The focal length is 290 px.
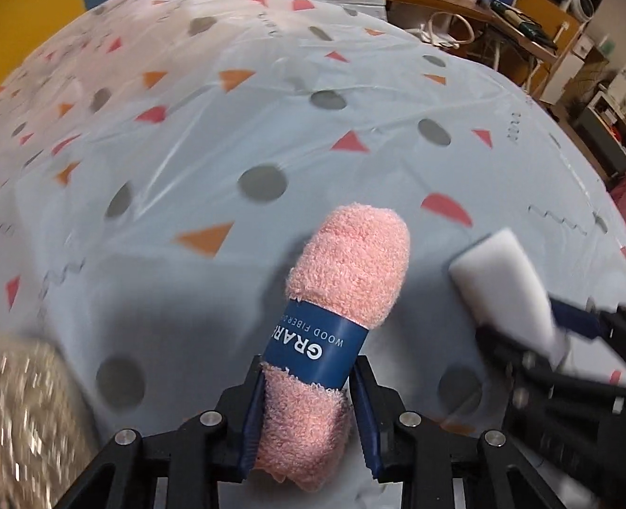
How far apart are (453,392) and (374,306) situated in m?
0.081

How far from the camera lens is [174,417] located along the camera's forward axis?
0.118 meters

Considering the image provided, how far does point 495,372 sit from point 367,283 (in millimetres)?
111

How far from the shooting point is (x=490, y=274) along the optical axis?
0.143 metres

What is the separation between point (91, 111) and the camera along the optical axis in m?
0.228

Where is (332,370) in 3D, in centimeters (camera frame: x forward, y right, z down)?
(9.8, 0.7, 4.1)

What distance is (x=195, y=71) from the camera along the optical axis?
0.667 feet

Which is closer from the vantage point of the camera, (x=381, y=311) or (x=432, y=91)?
(x=381, y=311)

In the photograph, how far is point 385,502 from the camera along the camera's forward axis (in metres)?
0.106

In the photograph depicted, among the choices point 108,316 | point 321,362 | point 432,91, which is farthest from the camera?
point 432,91

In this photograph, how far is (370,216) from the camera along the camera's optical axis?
123 mm

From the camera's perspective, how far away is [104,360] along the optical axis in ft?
0.408

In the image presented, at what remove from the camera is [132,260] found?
151 mm

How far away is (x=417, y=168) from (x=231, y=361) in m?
0.178

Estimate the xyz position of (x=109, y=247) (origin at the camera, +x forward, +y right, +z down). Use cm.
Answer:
(15.2, -13.0, -0.8)

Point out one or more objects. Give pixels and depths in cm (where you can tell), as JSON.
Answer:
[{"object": "blue paper band", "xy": [311, 349]}, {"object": "silver embossed box", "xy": [4, 410]}, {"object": "rolled pink towel", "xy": [338, 302], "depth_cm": 10.6}, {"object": "white sponge block", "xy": [503, 278], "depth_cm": 14.2}]

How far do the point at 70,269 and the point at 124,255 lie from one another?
0.152ft

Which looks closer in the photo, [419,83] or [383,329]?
[383,329]
